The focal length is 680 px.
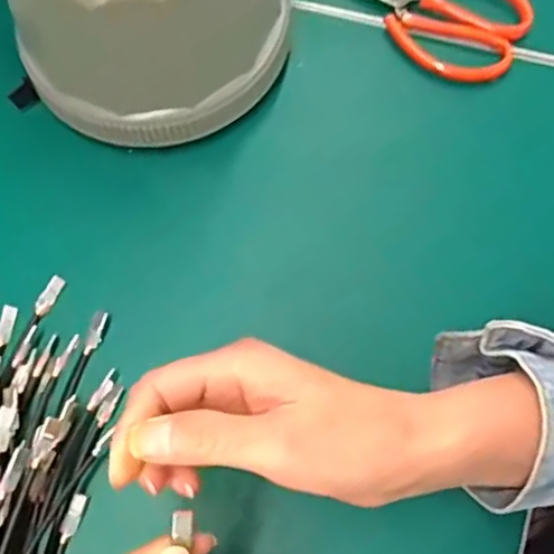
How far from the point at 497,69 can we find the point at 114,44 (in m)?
0.366

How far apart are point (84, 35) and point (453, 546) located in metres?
0.527

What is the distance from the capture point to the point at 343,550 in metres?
0.341

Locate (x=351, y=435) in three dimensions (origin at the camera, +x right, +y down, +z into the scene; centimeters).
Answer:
(2.7, 5.9, 24.8)

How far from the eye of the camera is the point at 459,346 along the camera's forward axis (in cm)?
32.8

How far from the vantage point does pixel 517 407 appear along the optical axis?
0.922ft

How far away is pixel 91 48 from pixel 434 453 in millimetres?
522

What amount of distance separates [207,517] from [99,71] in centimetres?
46.0

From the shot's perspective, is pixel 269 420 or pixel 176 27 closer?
pixel 269 420

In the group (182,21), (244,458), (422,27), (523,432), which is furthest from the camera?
(182,21)

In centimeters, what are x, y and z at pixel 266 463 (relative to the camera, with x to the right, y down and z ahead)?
(-0.4, 6.8, 24.1)

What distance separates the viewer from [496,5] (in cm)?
43.3

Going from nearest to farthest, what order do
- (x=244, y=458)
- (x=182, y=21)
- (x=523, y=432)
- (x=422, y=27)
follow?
(x=244, y=458)
(x=523, y=432)
(x=422, y=27)
(x=182, y=21)

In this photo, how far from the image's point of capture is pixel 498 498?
0.311m

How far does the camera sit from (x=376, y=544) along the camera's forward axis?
341mm

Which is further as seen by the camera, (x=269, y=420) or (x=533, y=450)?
(x=533, y=450)

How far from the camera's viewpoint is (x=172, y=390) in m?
0.261

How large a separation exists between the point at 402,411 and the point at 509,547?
0.124 metres

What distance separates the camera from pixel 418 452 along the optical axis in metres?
0.257

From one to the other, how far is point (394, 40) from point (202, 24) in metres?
0.273

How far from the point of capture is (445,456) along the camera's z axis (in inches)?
10.28

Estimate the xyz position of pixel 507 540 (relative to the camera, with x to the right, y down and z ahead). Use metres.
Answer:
(0.112, 0.129, 0.330)
